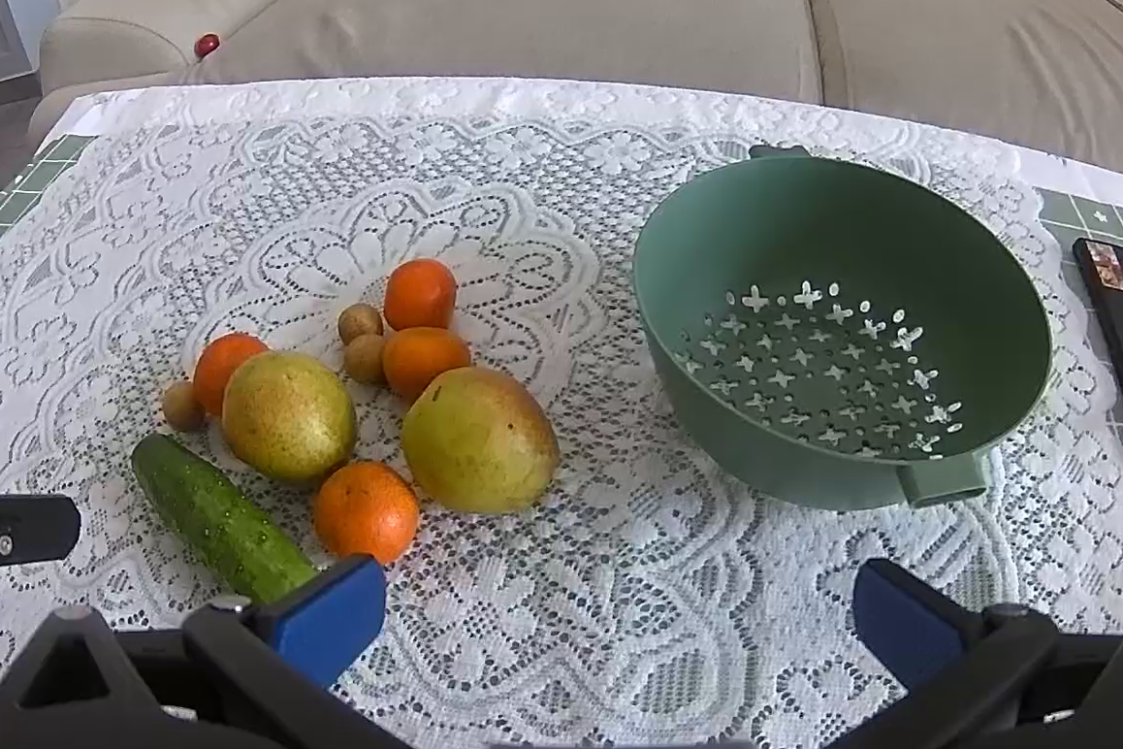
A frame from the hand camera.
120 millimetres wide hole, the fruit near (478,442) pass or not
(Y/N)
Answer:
Y
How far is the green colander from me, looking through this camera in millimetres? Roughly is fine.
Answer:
approx. 399 millimetres
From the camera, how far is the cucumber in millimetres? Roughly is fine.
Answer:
approx. 276 millimetres
